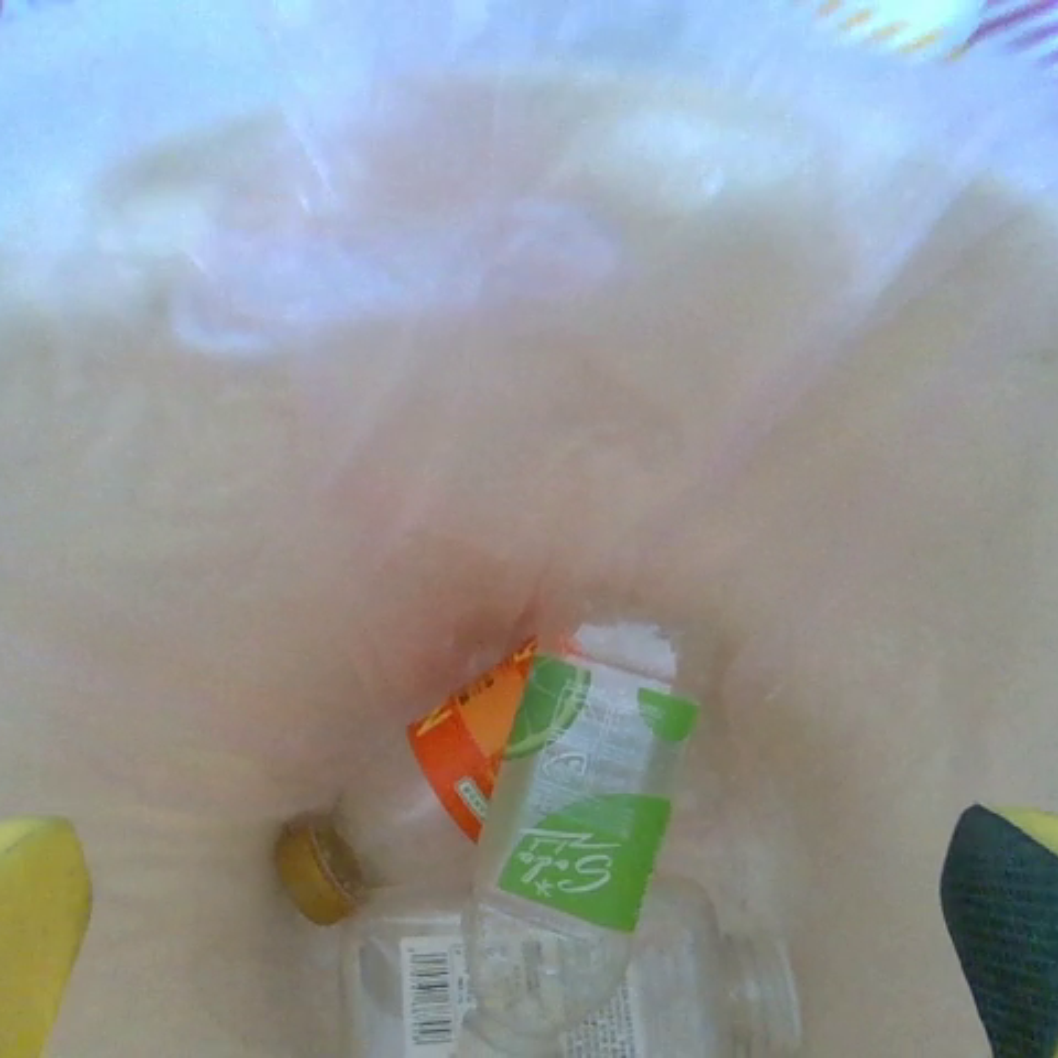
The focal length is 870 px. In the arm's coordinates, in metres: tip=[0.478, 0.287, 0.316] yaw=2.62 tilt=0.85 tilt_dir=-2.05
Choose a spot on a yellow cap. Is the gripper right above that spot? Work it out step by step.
Yellow cap: at (318, 869)
Going straight down, the gripper lands at: (543, 880)
Offset right in the picture ≈ -0.087 m
Offset up in the picture ≈ 0.005 m
Picture right, in the arm's axes = (cos(yaw), sin(yaw)) = (cos(2.62), sin(2.62)) = (-0.867, 0.498)
Picture up, in the arm's axes = (-sin(yaw), cos(yaw)) = (-0.498, -0.867)
Move = offset right × picture right + offset up × picture up = -0.087 × (-0.867, 0.498) + 0.005 × (-0.498, -0.867) = (0.073, -0.048) m
Goal = tip + move = (0.478, 0.287) + (0.073, -0.048) = (0.551, 0.239) m
Length of the move = √(0.073² + (-0.048)²) = 0.087 m
Lined up (within 0.02 m)? 0.087 ≥ 0.02, so no
